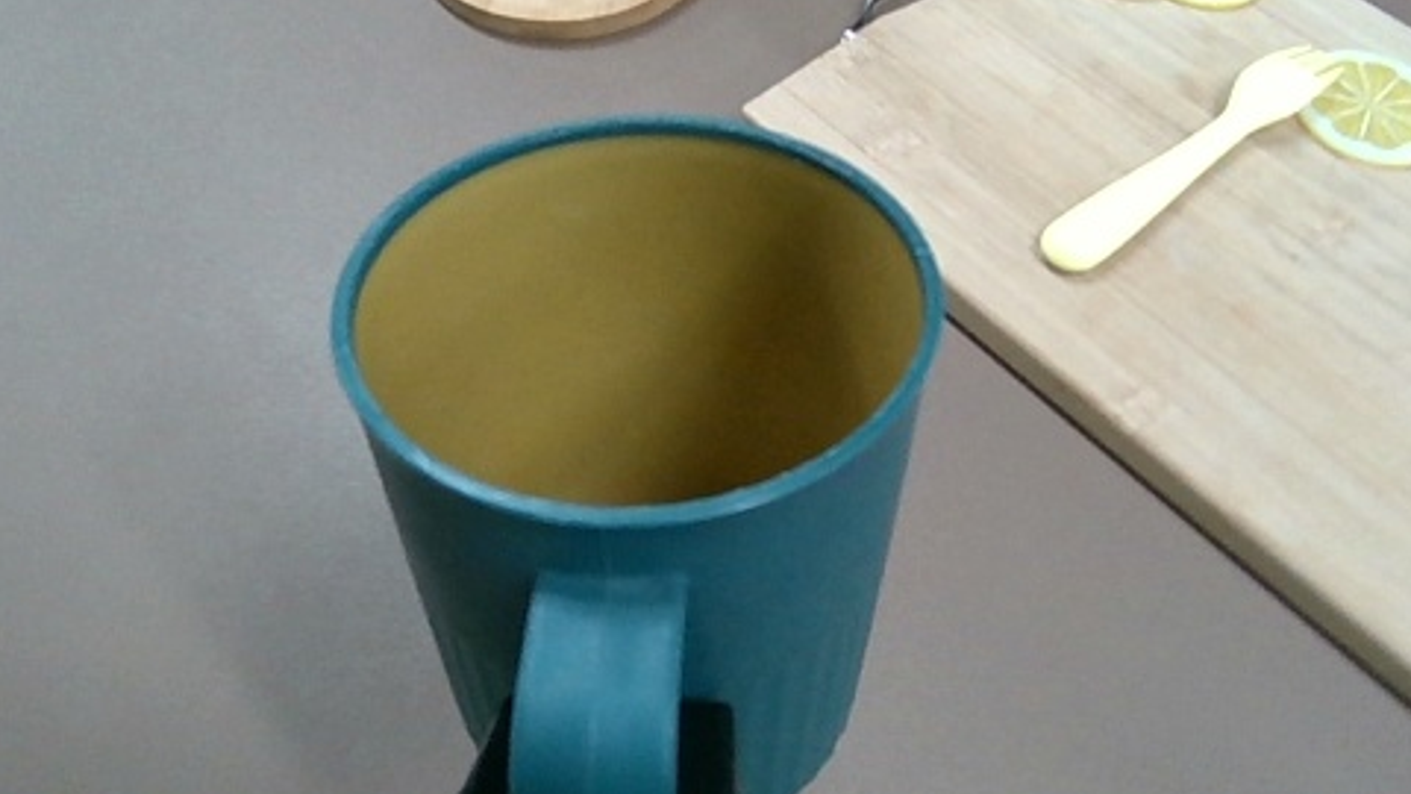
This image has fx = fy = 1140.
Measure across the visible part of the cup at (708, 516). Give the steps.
True size ≈ 11.0 cm
Opposite edges: (569, 128), (804, 784)
Size in pixels = √((804 - 569)² + (784 - 128)²) = 697 px
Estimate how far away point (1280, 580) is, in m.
0.35
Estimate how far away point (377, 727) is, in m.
0.34
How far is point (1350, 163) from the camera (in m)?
0.42
